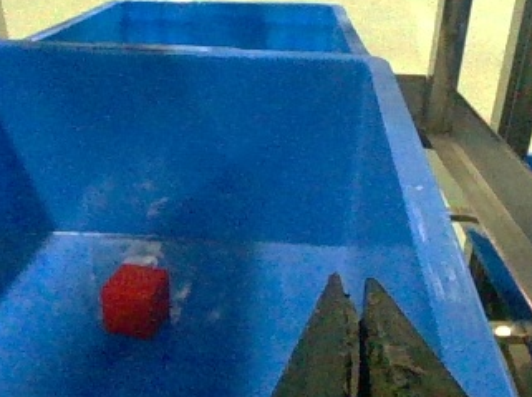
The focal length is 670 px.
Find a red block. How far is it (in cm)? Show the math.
Position in the image: (136, 290)
Opposite edges: (130, 335), (140, 266)
Apparent size = sqrt((140 - 130)^2 + (335 - 266)^2) = 70 px
Physical size: about 4.7 cm
Depth = focal length * physical size / apparent size = 670 * 4.7 / 70 = 45.0 cm
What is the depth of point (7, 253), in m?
0.550
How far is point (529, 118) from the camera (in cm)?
95.8
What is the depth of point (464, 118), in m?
0.923
